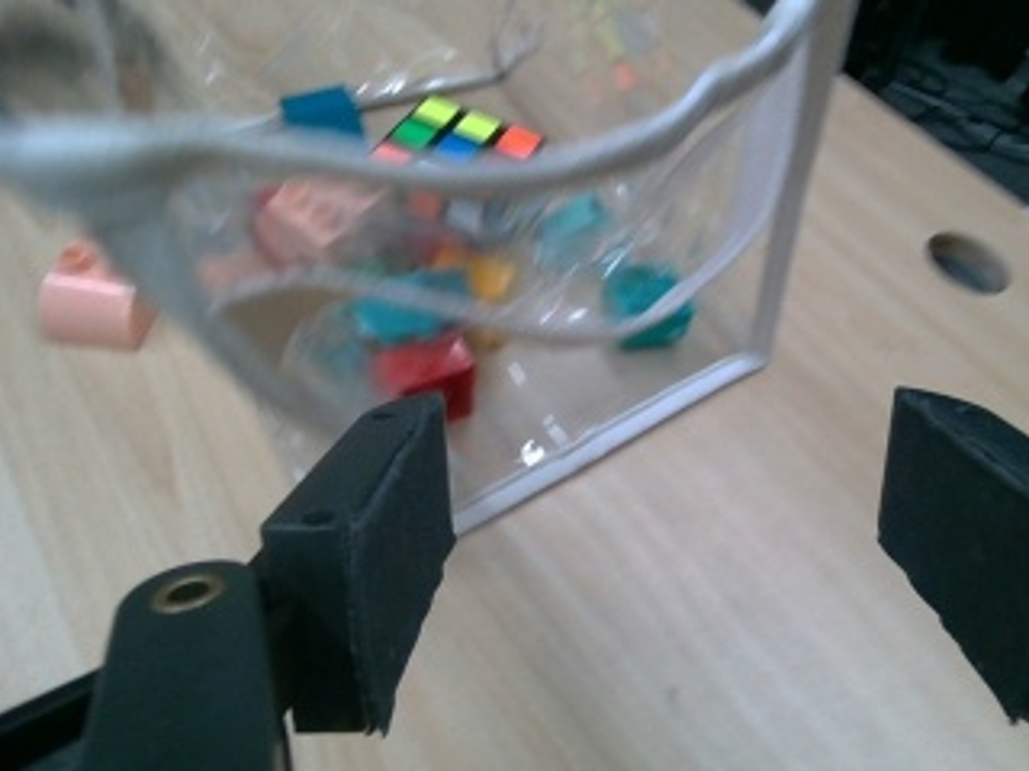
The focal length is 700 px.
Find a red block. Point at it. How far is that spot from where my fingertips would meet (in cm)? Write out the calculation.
Where the fingertips would meet: at (662, 426), depth: about 11.2 cm
Red block: at (429, 364), depth: about 25.1 cm
Ahead = object depth - fingertip depth = 25.1 - 11.2 = 13.9 cm
Right of the fingertips: about -7.2 cm
Down from the fingertips: about -1.4 cm
Straight-line distance = sqrt(ahead^2 + right^2 + down^2) = sqrt(13.9^2 + (-7.2)^2 + (-1.4)^2) = 15.7 cm
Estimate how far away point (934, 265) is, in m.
0.389
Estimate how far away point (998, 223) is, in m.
0.424
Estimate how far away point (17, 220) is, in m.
0.293
